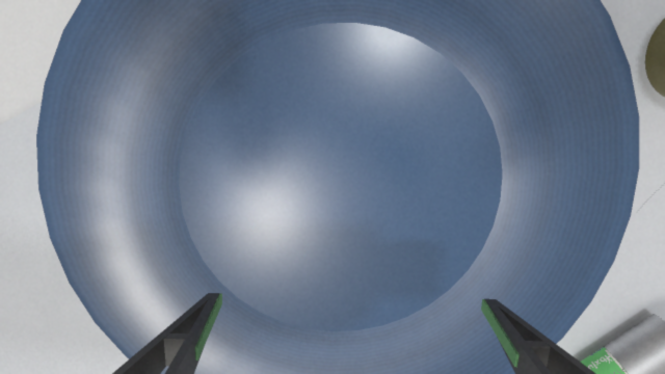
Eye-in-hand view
how far to strafe and how far to raise or lower to aim at point (479,73)
Report lengths in centimetres. Reply in plain English. Needs 5.9 centimeters to the right and 7.4 centimeters up to point at point (479,73).
camera image wise should i go up or down to be aiming at point (456,305)
Tell me briefly. In the picture, down.
would 3 centimeters of forward travel leave the gripper short of the plate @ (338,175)
Write 1 for yes and 0 for no. 1
From where the fingers are now, what move reaches the battery? Give all three directions. Report lengths in centimetres. Reply in plain English. Looks like 14.8 centimeters to the right, 6.4 centimeters down and 6.1 centimeters forward.
To aim at the plate, where should the TCP go, across and up or down? Report lengths in centimetres. Tell me briefly. Adjust 0.4 centimeters to the left and 2.8 centimeters up.
I'm teleoperating. How do I nudge the gripper in its own frame to get to point (365,193)? Report lengths in centimetres. Reply in plain English. 0.9 centimeters to the right, 1.8 centimeters up and 6.9 centimeters forward in the gripper frame.
